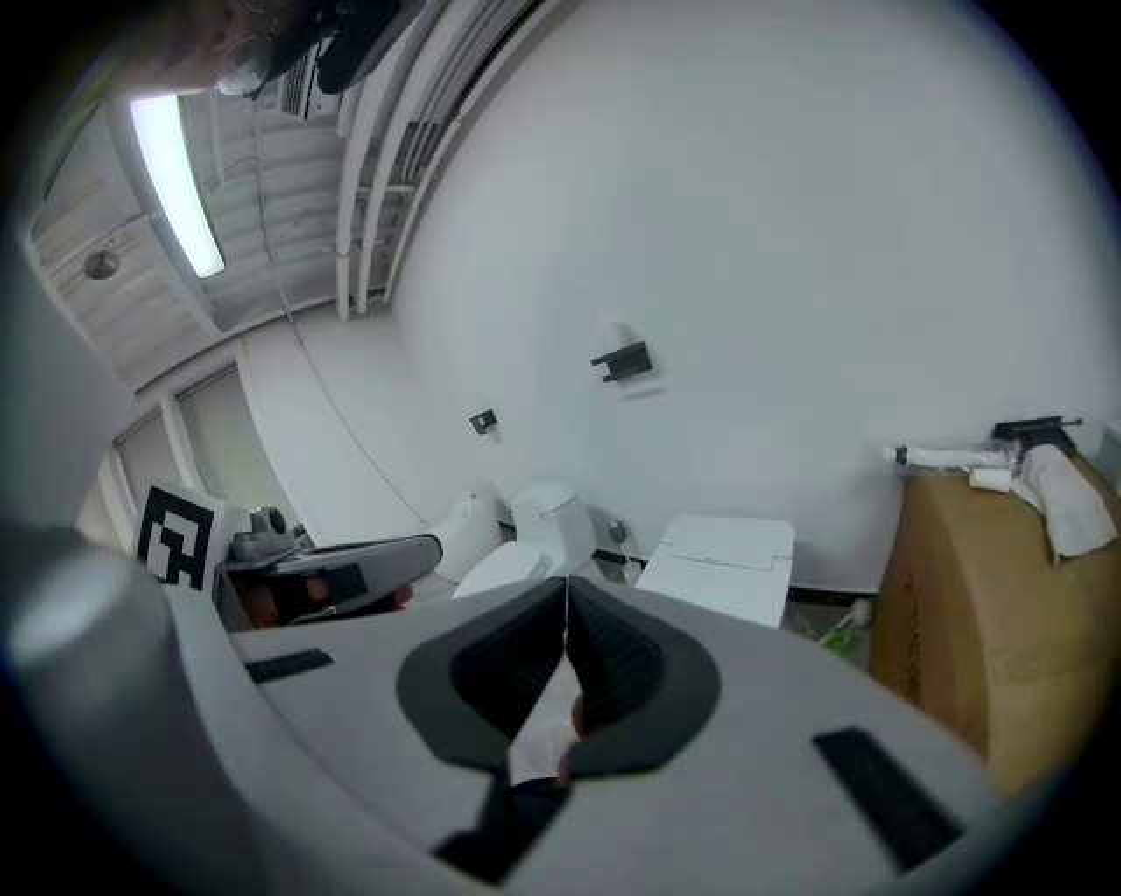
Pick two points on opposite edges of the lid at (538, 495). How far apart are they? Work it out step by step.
Actual size ≈ 22.2 cm
Opposite edges: (520, 493), (569, 500)
Apparent size = sqrt((569 - 520)^2 + (500 - 493)^2) = 49 px
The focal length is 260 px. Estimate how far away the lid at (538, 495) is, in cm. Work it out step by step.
Distance = focal length * actual size / apparent size = 260 * 22.2 / 49 = 117.8 cm
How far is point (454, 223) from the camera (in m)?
1.009
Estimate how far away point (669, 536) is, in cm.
73.1
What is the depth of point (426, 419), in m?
2.554
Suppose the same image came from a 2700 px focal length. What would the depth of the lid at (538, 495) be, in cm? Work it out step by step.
Distance = focal length * actual size / apparent size = 2700 * 22.2 / 49 = 1223.3 cm
